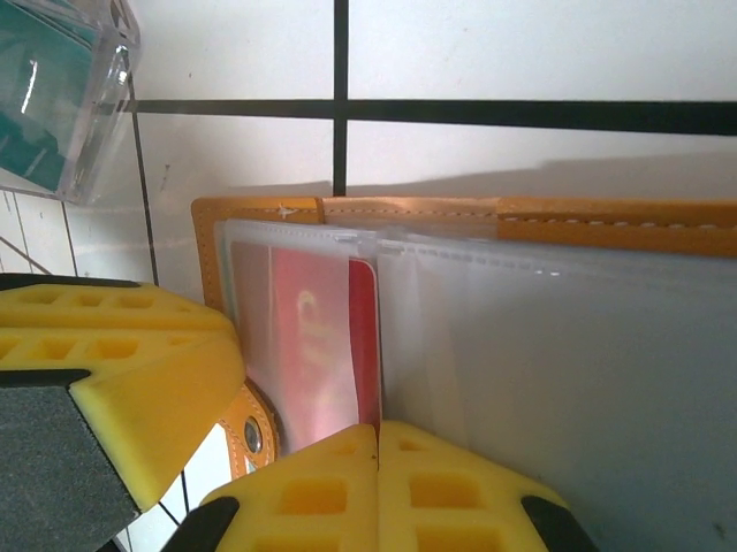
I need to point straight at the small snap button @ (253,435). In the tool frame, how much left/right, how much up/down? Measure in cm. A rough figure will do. 4 cm to the left, then 3 cm down
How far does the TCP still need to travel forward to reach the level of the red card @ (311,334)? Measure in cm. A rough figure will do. around 2 cm
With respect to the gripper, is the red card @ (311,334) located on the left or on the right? left
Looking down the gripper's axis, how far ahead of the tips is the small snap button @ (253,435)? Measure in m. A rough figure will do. around 0.03 m
